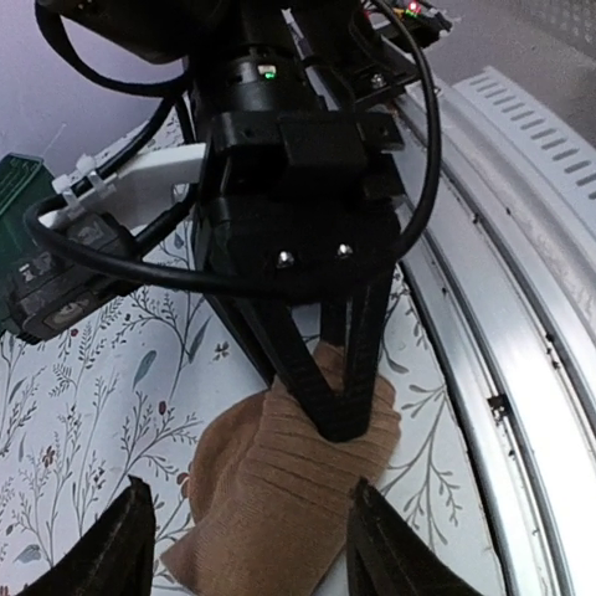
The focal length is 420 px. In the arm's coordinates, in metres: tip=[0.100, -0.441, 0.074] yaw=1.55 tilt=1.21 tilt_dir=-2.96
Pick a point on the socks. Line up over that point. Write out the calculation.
Socks: at (277, 496)
Spot straight below the gripper: (301, 523)
Offset right in the image ~ -0.005 m
Offset up in the image ~ 0.008 m
Image right, in the arm's axes = (cos(yaw), sin(yaw)) = (cos(1.55), sin(1.55)) = (0.021, 1.000)
Image up, in the arm's axes = (-sin(yaw), cos(yaw)) = (-1.000, 0.021)
Move = offset right * image right + offset up * image up = -0.005 * (0.021, 1.000) + 0.008 * (-1.000, 0.021) = (-0.008, -0.005) m
New position = tip + move = (0.100, -0.441) + (-0.008, -0.005) = (0.092, -0.446) m
Length of the move = sqrt((-0.008)**2 + (-0.005)**2) = 0.009 m
Lined up already (within 0.02 m)? 0.009 < 0.02, so yes
